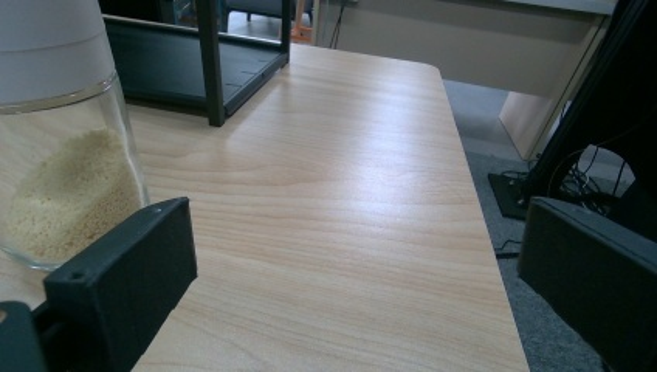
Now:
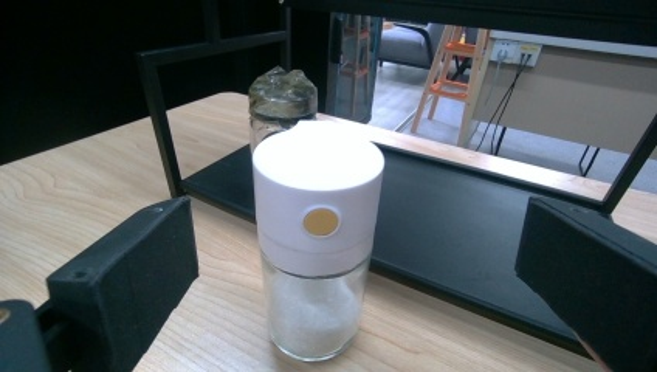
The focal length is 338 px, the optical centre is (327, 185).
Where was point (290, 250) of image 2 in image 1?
out of view
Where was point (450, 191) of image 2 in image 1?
[153, 44]
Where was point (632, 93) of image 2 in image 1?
[431, 23]
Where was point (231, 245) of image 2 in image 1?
out of view
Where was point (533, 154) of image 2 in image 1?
hidden
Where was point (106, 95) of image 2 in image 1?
out of view
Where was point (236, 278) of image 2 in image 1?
out of view
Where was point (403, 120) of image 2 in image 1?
hidden
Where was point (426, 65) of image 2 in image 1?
[288, 16]
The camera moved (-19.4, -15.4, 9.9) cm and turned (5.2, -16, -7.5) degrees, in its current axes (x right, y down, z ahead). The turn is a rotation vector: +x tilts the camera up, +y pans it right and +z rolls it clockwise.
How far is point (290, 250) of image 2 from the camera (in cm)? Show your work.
Match in image 1: out of view, so can't triangulate
Depth ≈ 14.7 cm
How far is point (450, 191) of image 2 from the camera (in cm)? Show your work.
Match in image 1: (153, 44)
Lens distortion: small
Without the rotation = (153, 44) rotated by (-5.2, 16, 7.5) degrees = (278, 76)
Disparity in x = 278 - 450 = -172 px
Pixels from centre = 278 - 327 = -49 px
Depth = (focal length * move right - pixels from centre * move ahead) / disparity = (338 * (-19.4) - (-49) * 9.9) / (-172) = (-6557.2 - (-485.1)) / (-172) = -6072.1 / (-172) = 35.3 cm
